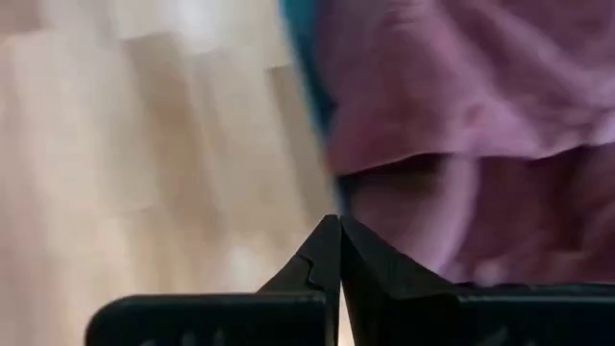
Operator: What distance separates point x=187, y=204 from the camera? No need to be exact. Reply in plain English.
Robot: Point x=187, y=204 has a depth from the camera of 22 cm.
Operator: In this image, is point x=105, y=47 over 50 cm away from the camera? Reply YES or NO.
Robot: NO
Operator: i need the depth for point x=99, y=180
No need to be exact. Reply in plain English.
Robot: Relative to the camera, point x=99, y=180 sits at a depth of 21 cm.
